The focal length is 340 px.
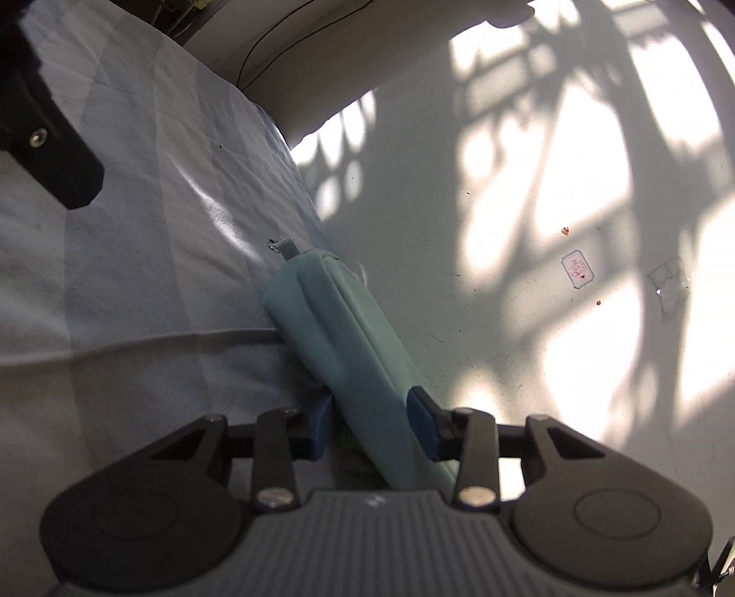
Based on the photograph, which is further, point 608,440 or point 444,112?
point 444,112

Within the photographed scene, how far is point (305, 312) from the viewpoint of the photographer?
159mm

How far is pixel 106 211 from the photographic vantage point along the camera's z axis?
4.62 inches

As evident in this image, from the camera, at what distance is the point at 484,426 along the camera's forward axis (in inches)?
3.42

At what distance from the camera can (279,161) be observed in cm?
36.8

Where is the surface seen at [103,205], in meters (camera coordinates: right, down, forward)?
(-0.129, -0.052, 0.116)

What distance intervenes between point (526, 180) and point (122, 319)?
0.357 meters

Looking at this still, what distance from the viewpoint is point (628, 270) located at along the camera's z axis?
269 mm

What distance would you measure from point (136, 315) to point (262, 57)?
551 millimetres

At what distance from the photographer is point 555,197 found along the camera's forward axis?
299mm

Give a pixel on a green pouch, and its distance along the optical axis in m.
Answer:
(354, 354), 0.148 m

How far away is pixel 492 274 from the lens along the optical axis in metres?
0.325

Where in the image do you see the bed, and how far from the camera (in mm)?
(138, 257), 128 mm

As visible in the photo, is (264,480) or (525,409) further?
(525,409)

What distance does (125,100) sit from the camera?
152mm

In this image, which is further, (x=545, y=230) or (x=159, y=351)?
(x=545, y=230)

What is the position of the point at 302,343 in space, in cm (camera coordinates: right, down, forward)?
(-3.5, 1.2, 15.6)

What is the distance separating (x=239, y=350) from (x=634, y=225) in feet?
1.190

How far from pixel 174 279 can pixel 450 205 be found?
28.3 centimetres

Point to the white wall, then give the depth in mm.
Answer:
(460,322), 335 mm
